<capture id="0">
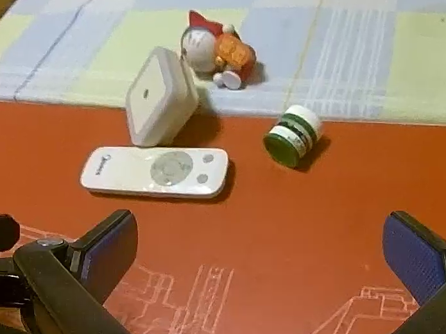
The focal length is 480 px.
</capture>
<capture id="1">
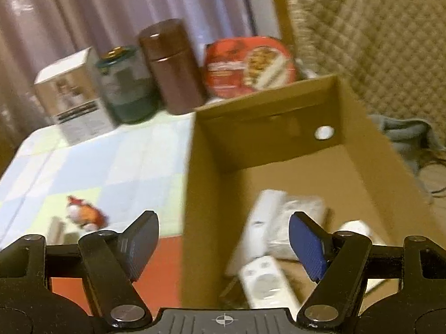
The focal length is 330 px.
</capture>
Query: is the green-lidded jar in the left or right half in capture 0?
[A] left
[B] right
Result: B
